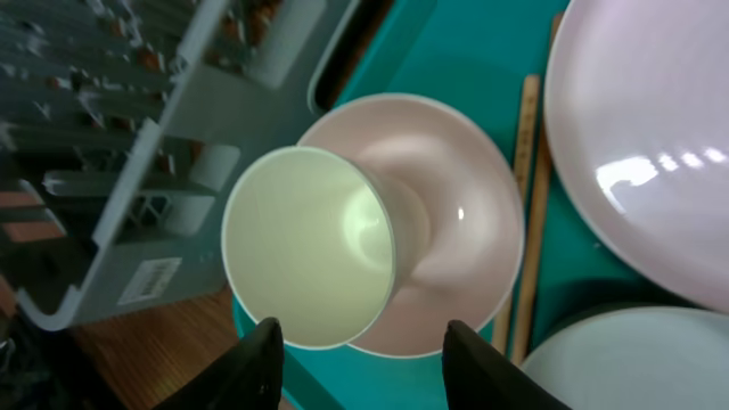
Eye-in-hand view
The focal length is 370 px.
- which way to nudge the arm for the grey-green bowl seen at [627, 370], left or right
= right
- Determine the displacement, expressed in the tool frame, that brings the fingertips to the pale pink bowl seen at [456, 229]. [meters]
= right by 0.051, down by 0.024, forward by 0.104
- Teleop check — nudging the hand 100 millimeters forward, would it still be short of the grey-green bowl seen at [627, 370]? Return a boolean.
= False
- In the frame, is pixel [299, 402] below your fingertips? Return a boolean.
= True
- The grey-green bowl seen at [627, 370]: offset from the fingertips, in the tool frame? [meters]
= right by 0.121, down by 0.067, forward by 0.049
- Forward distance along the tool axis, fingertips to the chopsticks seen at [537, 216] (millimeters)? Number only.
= 92
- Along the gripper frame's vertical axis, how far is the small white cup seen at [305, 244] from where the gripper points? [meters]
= down by 0.021
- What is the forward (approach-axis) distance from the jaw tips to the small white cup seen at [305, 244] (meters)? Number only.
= 0.083
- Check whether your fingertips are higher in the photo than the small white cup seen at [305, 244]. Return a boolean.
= False
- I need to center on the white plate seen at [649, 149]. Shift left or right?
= right
